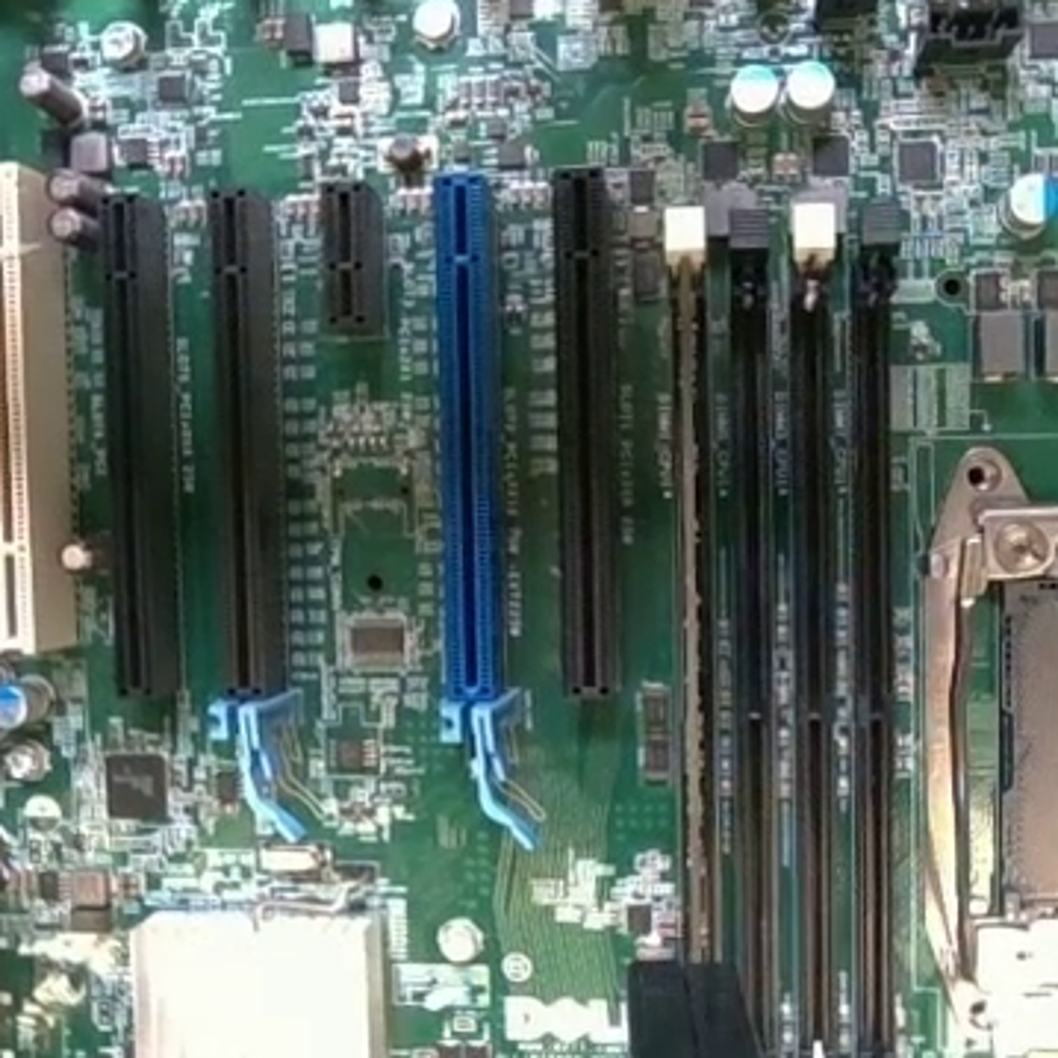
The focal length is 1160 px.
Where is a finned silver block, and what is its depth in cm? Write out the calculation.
Pixel: (251, 1021)
Endpoints: (135, 1037), (388, 1029)
Size in pixels = sqrt((388 - 135)**2 + (1037 - 1029)**2) = 253 px
Physical size ~ 4.6 cm
Depth = focal length * physical size / size in pixels = 1160 * 4.6 / 253 = 21.1 cm
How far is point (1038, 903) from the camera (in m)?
0.20
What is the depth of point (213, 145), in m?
0.21
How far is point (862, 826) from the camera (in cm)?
20.3
